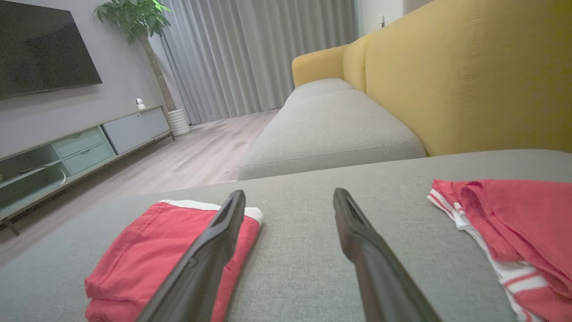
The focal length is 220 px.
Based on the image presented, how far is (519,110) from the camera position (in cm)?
44.3

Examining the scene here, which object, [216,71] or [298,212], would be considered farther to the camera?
[216,71]

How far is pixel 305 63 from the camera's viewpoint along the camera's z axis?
2.641 m

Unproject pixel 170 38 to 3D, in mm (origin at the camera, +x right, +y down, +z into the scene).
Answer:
(-1856, -2241, 3442)

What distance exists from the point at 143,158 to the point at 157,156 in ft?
0.862

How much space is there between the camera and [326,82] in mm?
2222

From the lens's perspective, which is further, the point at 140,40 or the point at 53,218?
the point at 140,40

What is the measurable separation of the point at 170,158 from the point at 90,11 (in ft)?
6.498

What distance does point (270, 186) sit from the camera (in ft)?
1.351

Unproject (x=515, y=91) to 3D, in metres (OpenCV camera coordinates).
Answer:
(0.471, -0.180, 0.430)

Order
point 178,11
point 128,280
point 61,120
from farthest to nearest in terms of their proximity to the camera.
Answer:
point 178,11
point 61,120
point 128,280

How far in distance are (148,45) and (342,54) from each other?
100.22 inches

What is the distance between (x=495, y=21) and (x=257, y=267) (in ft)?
1.984

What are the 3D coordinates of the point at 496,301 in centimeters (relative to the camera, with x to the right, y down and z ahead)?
(16.1, 9.4, 16.0)

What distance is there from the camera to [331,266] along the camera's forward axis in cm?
21.8

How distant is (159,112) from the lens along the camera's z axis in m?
2.808

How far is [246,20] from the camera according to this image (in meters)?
3.216

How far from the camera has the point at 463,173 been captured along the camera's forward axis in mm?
323

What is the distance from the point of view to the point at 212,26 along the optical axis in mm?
3300

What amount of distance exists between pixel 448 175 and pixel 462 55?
12.17 inches

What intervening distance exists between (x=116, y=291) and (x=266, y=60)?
3798 mm

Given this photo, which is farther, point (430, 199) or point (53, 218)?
point (53, 218)

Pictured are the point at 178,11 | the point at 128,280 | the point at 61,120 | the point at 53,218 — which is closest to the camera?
the point at 128,280
